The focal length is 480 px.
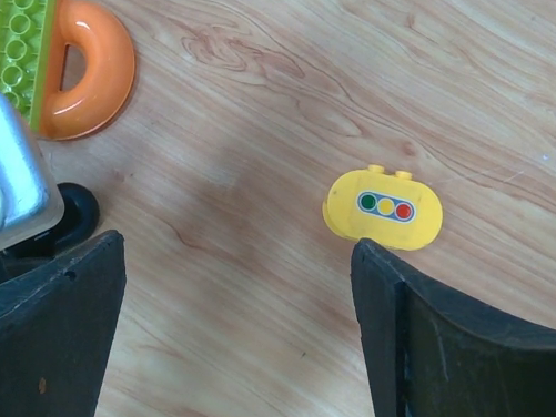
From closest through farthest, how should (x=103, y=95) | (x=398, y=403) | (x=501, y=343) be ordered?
(x=501, y=343), (x=398, y=403), (x=103, y=95)

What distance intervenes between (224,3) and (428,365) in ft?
0.922

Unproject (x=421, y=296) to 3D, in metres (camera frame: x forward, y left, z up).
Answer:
(0.094, -0.027, -0.017)

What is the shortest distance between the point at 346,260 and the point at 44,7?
0.791 feet

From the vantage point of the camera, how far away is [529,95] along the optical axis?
0.985 feet

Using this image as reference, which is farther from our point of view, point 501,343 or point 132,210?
point 132,210

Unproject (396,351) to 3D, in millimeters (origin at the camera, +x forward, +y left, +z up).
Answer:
(102, -25, -30)

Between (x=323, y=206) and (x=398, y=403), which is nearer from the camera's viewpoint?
(x=398, y=403)

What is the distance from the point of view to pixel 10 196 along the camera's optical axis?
0.415 ft

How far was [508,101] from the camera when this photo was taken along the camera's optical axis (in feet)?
0.984

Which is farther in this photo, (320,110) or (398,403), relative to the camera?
(320,110)

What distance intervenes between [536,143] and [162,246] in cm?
24.0

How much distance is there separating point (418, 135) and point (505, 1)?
0.346 ft

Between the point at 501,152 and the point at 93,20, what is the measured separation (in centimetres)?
26.7

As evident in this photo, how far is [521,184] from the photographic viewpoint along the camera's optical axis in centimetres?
29.6

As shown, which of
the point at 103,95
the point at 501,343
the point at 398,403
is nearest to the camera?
the point at 501,343

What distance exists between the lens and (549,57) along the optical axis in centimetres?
30.2

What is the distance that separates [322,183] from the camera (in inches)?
11.69

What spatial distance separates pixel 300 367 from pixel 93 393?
18.7 cm

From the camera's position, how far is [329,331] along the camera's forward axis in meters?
0.291

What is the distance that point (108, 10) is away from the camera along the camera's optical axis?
29.8cm

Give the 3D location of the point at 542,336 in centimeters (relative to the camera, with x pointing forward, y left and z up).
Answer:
(7.0, -3.7, -1.8)

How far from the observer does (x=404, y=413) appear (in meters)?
0.098
